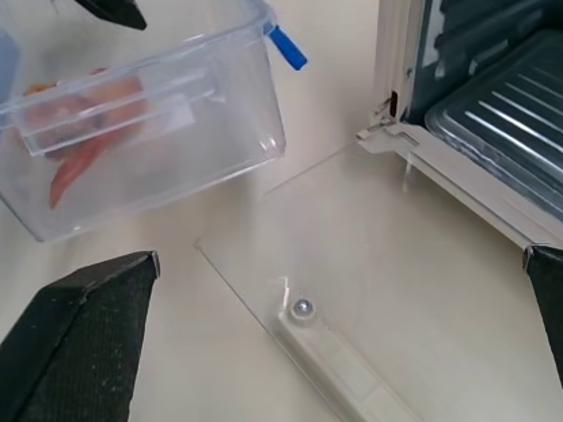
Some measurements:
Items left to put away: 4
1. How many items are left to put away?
4 items
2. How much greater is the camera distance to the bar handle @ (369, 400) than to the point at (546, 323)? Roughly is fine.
~0.16 m.
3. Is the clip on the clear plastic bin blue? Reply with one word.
Yes
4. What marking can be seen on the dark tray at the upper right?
It has pale parallel lines running across its dark surface.
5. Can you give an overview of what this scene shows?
A small oven-like appliance with a light frame stands with its clear door lowered over a pale surface. At the upper left is a see-through plastic bin with reddish-orange items, and dark gripper fingers show at the edges of the view.
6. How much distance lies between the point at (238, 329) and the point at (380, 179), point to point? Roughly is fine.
~0.13 m.
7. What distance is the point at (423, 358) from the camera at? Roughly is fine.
~0.26 m.
